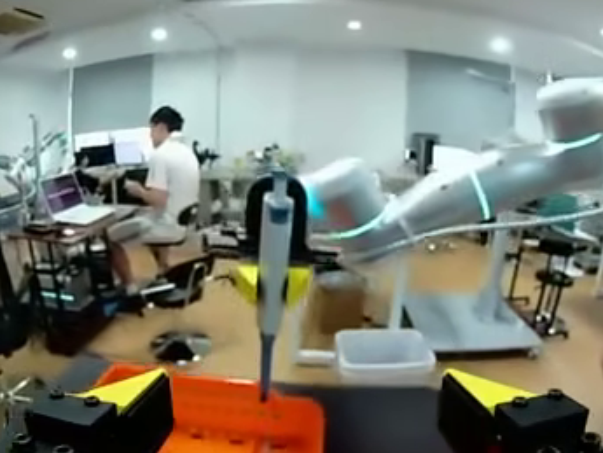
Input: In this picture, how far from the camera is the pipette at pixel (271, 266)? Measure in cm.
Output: 30.8 cm.
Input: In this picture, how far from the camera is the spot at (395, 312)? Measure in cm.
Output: 176.3 cm.
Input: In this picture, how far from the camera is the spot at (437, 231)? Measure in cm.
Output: 53.4 cm.
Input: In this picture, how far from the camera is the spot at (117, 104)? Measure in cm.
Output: 513.8 cm.
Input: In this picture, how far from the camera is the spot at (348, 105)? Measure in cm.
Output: 490.4 cm.
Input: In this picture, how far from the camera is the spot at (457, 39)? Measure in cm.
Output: 388.5 cm.
